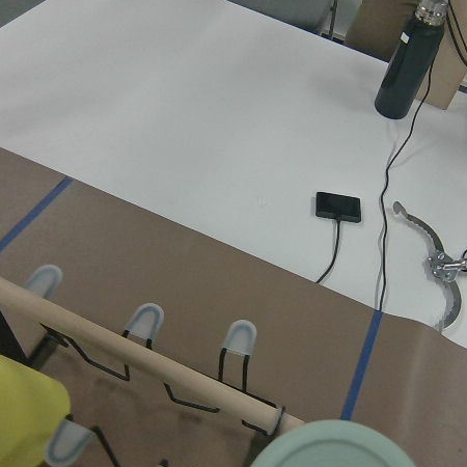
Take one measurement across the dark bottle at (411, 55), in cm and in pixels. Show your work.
Real size: about 6.9 cm
Endpoints: (395, 49), (431, 64)
Size in pixels = sqrt((431 - 395)^2 + (64 - 49)^2) = 39 px
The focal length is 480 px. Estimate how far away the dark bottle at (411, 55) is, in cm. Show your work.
Depth = focal length * real size / size in pixels = 480 * 6.9 / 39 = 84.9 cm
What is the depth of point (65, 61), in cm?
85.2
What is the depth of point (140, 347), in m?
0.291
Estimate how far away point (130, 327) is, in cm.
31.8
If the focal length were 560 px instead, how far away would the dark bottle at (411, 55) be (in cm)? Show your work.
Depth = focal length * real size / size in pixels = 560 * 6.9 / 39 = 99.1 cm
